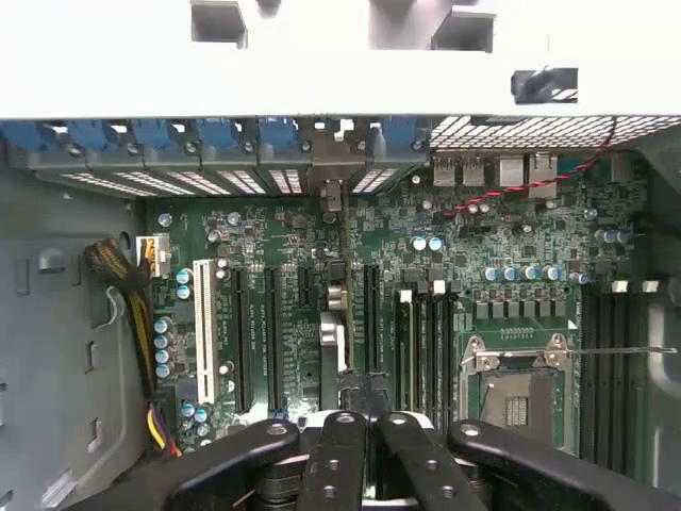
Prompt: I'd like to know the distance between point <324, 105> and point <433, 43>. I need it in centimeters.
Response: That's roughly 20.5 cm.

Prompt: Looking at this photo, is point <273, 181> or point <270, 110> farther from where the picture was taken?
Response: Looks like point <273, 181>.

Prompt: How much distance separates the camera from point <324, 105> (centimeters)?
Response: Point <324, 105> sits about 11.0 cm away.

Prompt: How much extra distance from the camera does point <617, 300> have compared with point <325, 157> (centimeters)?
Response: Close to 11.8 cm.

